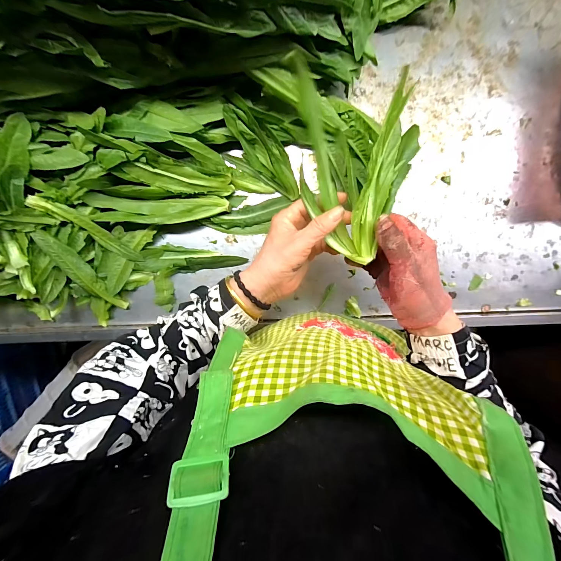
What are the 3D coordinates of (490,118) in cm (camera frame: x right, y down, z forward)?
(34.4, -26.6, 45.3)

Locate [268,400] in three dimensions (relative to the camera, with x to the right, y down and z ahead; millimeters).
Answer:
(-8, 81, 186)

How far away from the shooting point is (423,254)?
29.5cm

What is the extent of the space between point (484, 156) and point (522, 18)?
210mm

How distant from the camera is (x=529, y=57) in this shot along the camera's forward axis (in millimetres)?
443

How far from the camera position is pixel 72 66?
0.310 metres

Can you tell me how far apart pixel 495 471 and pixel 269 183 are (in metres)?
0.424

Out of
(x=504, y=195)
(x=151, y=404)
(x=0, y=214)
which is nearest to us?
(x=151, y=404)

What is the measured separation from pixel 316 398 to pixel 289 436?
1.67 inches

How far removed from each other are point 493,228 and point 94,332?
2.339ft

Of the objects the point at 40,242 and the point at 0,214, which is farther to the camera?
the point at 40,242

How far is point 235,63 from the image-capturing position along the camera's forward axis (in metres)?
0.346

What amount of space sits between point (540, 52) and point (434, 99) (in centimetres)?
18.2

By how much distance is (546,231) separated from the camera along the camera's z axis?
1.573ft

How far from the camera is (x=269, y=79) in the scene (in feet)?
1.184

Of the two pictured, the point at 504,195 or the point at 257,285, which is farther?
the point at 504,195

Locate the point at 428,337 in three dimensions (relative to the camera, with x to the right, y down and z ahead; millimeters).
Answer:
(163, 64, 306)

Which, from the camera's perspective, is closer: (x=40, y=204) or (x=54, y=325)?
(x=40, y=204)

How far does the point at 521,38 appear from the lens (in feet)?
1.437

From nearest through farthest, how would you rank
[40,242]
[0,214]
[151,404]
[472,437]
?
[472,437], [151,404], [0,214], [40,242]

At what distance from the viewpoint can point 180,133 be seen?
0.376m

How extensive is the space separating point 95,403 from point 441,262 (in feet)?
1.735

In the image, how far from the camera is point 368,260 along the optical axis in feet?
1.047
